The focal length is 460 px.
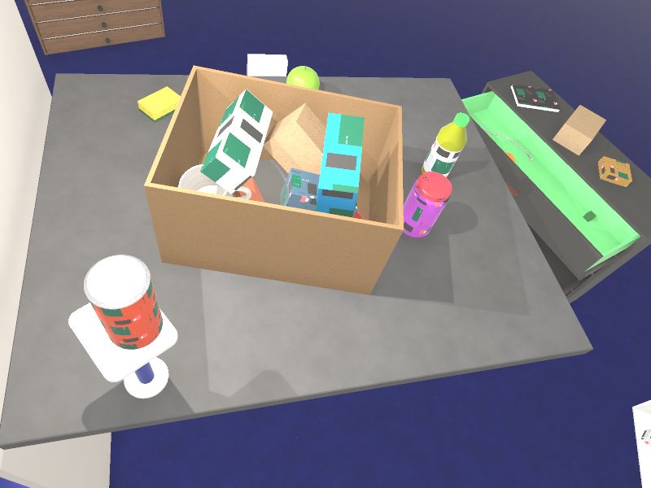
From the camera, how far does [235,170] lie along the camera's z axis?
0.760 meters

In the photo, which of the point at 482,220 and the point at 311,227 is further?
the point at 482,220

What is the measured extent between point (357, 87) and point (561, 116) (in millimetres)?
979

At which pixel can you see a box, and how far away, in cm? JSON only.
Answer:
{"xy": [238, 142], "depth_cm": 77.2}

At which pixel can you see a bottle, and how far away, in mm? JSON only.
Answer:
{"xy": [447, 146], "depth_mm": 1021}

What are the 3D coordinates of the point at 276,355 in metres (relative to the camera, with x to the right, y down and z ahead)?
(-0.086, 0.195, 0.809)

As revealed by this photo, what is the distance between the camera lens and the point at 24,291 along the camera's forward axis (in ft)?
2.617

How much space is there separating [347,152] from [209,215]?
0.795 feet

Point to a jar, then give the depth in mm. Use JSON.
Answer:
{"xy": [425, 203], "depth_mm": 910}

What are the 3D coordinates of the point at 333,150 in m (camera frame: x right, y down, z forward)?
(0.012, -0.151, 0.746)

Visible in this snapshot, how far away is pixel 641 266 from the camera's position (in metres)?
2.308

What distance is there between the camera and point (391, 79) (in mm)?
1311

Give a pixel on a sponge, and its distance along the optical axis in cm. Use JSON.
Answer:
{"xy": [159, 104], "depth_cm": 106.3}

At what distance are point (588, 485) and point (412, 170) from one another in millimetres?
1391

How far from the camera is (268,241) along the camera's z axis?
2.575 ft

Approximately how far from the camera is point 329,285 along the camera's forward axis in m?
0.891

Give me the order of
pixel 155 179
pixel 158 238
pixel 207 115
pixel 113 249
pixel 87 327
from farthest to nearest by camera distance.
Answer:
1. pixel 207 115
2. pixel 113 249
3. pixel 158 238
4. pixel 155 179
5. pixel 87 327

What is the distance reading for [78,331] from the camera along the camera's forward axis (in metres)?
0.576

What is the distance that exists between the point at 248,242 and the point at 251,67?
5.553 feet

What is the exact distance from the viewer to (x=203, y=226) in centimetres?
76.6

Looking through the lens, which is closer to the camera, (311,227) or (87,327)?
(87,327)
